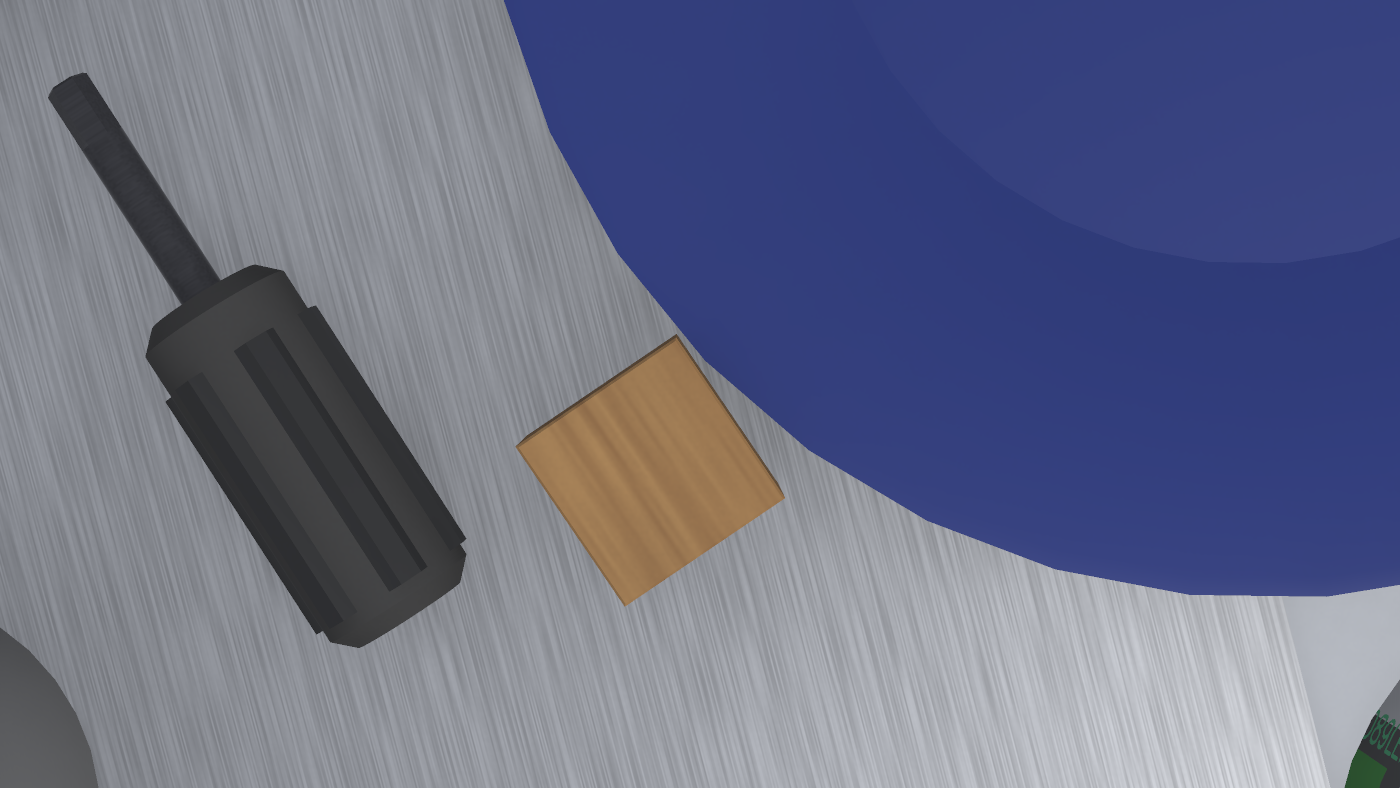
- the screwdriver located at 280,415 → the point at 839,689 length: 97 millimetres
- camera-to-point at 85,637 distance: 398 millimetres
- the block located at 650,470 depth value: 369 millimetres
